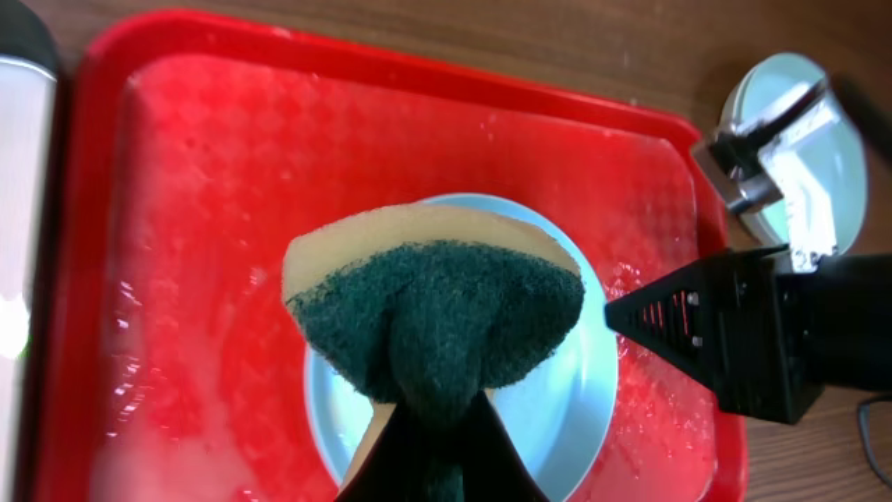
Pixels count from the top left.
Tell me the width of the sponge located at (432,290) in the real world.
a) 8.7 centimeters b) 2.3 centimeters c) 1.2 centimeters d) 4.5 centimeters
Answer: d
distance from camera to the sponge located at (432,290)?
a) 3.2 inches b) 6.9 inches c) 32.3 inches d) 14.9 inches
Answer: a
